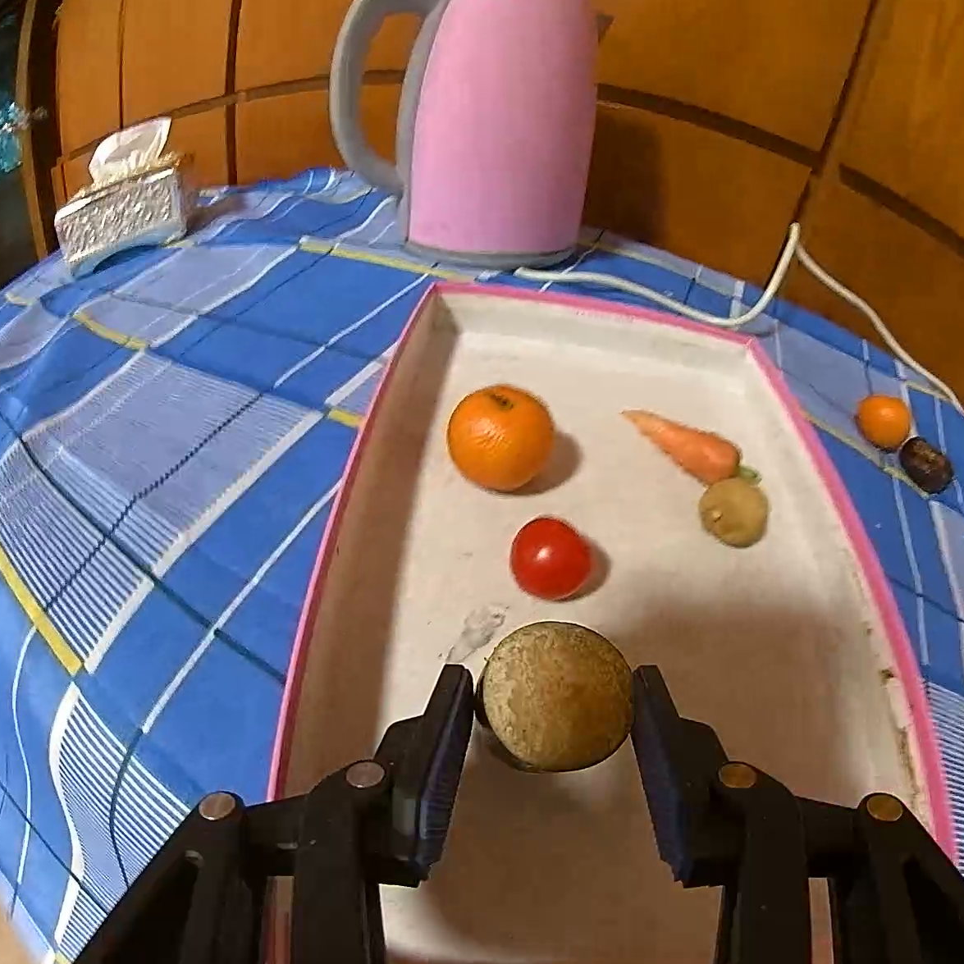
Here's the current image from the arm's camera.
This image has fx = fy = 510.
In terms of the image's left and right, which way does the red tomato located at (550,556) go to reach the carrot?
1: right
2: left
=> 1
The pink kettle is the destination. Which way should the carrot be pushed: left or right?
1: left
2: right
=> 1
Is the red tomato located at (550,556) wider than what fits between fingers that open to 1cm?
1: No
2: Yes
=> 2
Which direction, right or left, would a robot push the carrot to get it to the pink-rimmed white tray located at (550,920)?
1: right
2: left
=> 2
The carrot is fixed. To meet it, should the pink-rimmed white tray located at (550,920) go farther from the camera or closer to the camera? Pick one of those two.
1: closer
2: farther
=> 2
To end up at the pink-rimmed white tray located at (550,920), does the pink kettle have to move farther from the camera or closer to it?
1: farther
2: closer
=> 2
